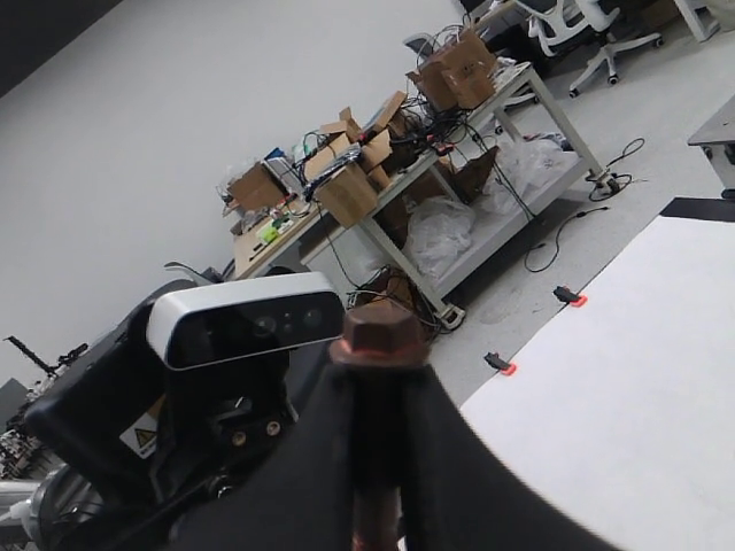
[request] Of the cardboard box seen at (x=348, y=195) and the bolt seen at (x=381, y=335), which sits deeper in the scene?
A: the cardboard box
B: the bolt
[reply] A
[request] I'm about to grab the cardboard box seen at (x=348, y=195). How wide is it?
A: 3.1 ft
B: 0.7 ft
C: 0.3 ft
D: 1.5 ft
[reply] B
